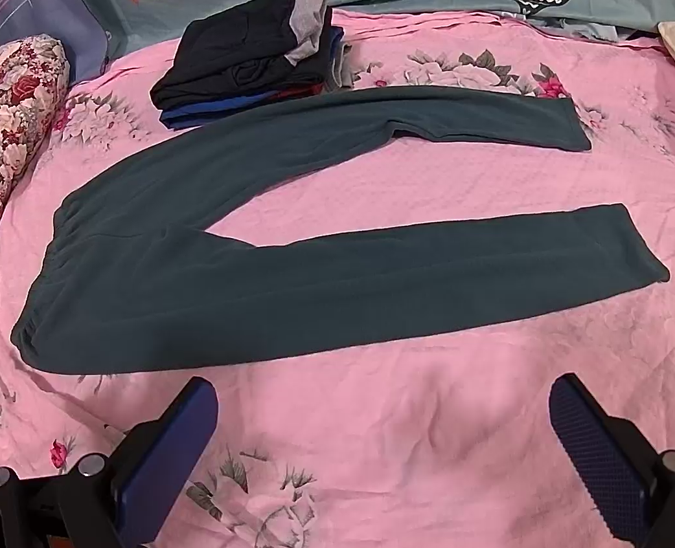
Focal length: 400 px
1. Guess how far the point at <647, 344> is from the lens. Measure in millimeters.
265 mm from the camera.
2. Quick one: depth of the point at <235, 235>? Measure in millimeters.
Around 405 mm.
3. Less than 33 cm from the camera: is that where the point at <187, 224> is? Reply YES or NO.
NO
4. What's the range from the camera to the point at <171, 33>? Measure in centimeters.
The camera is 66.7 cm from the point at <171, 33>.
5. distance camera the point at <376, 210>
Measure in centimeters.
About 39.2 cm from the camera.
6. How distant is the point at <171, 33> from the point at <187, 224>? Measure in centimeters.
About 54.2 cm apart.
